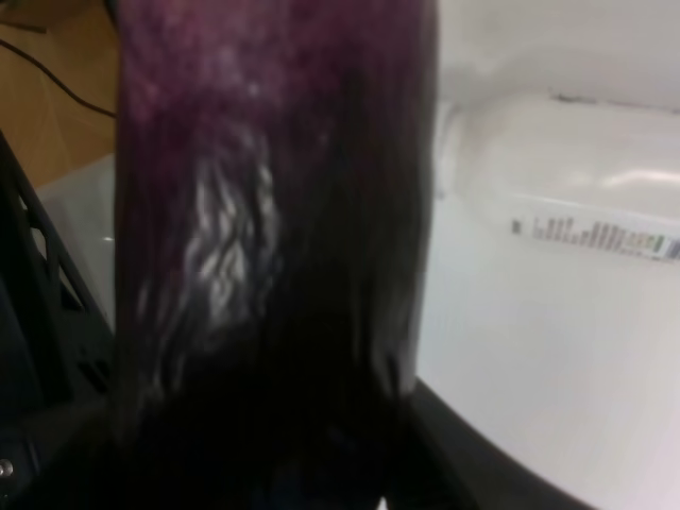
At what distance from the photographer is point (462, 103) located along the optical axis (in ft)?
0.98

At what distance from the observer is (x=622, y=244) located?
0.866ft

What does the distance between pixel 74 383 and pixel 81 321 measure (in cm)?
4.3

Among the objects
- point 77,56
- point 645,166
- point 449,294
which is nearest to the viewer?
point 645,166

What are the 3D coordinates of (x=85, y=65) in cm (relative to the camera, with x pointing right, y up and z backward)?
(-54.9, 42.9, -138.5)

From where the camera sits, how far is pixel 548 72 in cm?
28.9

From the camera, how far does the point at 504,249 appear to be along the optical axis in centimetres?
29.9

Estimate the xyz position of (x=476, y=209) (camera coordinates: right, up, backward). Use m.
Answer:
(0.060, 0.027, -0.301)

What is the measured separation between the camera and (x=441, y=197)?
0.31 m

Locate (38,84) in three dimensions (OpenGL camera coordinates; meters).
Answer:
(-0.665, 0.399, -1.423)

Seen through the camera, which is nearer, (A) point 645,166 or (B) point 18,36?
(A) point 645,166

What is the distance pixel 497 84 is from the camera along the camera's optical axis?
0.976 feet

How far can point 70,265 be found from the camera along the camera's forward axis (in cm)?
39.9

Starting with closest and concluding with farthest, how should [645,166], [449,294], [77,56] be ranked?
[645,166]
[449,294]
[77,56]

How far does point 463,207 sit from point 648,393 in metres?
0.11

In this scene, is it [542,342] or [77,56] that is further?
[77,56]

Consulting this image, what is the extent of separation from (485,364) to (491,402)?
17mm

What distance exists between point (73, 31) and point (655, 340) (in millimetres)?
1416

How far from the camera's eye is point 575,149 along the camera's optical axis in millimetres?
257

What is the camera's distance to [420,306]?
0.32 m

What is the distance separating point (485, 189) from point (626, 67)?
0.08 metres

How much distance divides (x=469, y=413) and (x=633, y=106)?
0.15 m

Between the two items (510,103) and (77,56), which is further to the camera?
(77,56)
